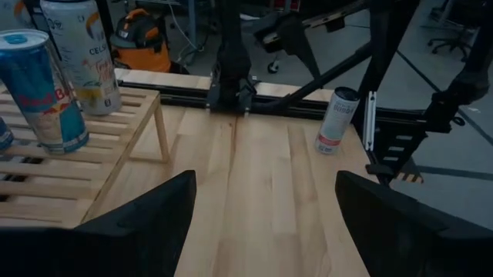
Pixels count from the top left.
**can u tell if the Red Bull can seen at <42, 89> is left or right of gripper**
Left, I think.

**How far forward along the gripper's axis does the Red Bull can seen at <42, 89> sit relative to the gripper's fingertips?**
Looks like 15.9 centimeters.

